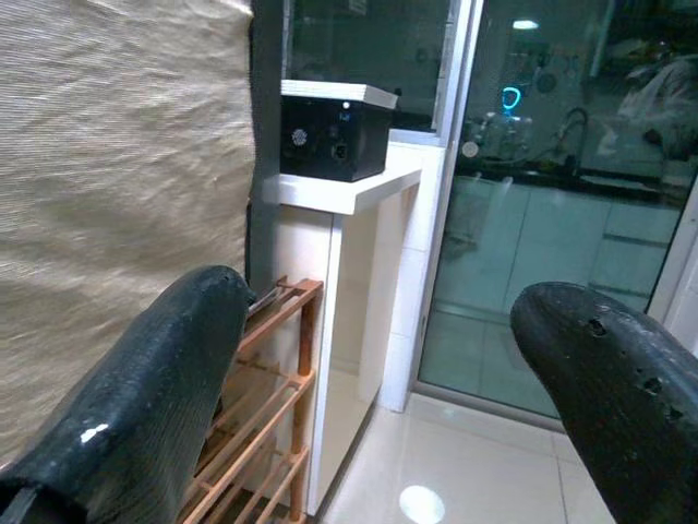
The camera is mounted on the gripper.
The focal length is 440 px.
Of point <562, 385> and point <653, 154>, the camera is closer to point <562, 385>.
The estimated depth of the black box @ <333, 124> from the camera is 29.1 inches.
Comparing point <328, 450> with point <360, 476>, the nearer to the camera is point <328, 450>.
